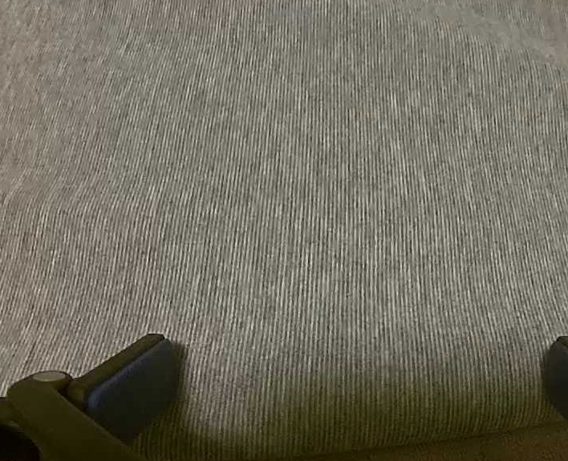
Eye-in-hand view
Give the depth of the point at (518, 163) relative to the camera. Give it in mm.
188 mm

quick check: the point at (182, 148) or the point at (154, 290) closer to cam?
the point at (154, 290)

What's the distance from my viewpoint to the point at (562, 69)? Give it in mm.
208 mm

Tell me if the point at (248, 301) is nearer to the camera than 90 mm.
nope

